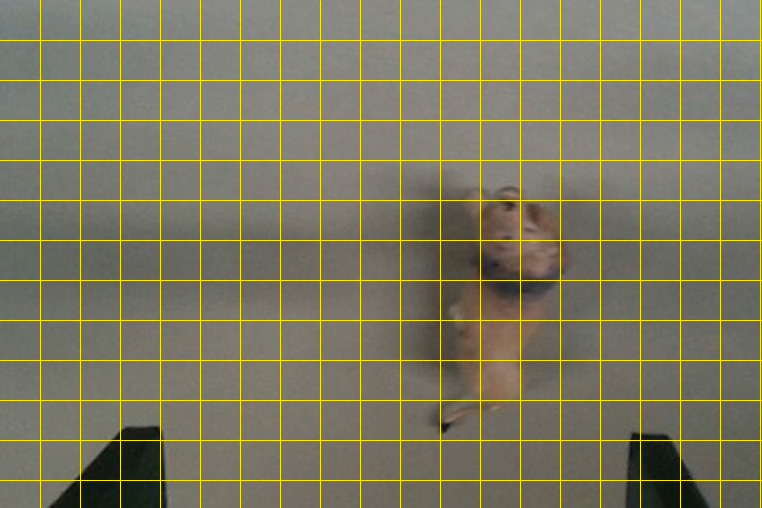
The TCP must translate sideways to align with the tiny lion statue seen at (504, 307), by 3.1 cm to the right.
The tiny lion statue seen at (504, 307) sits 28.3 cm from the camera.
